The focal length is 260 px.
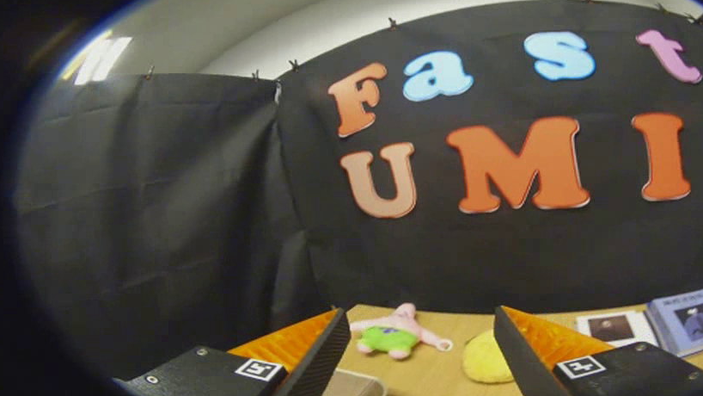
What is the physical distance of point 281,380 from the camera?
0.240 feet

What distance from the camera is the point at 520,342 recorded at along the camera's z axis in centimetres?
8.1

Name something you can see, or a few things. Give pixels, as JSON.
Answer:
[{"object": "wooden table", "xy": [433, 393]}]

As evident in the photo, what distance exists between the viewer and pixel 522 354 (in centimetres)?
7.6

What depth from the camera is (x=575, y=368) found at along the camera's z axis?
0.05 meters
